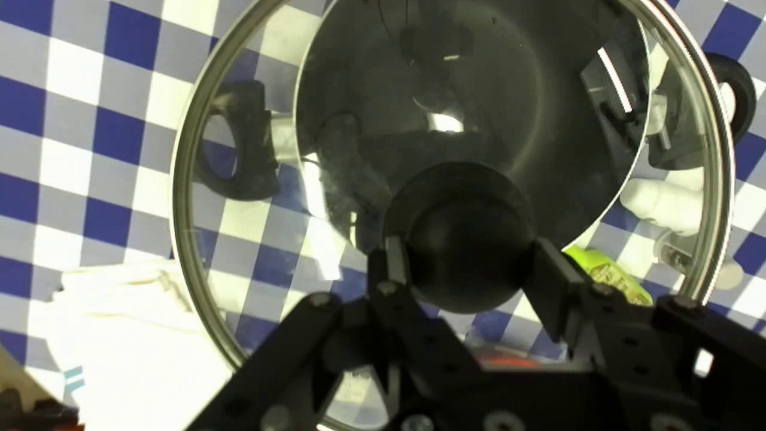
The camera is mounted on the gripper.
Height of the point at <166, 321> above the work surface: 1 in
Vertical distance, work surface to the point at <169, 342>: 1 in
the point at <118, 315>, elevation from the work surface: 1 in
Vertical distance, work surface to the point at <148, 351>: 1 in
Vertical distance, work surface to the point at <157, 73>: 0 in
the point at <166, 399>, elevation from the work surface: 1 in
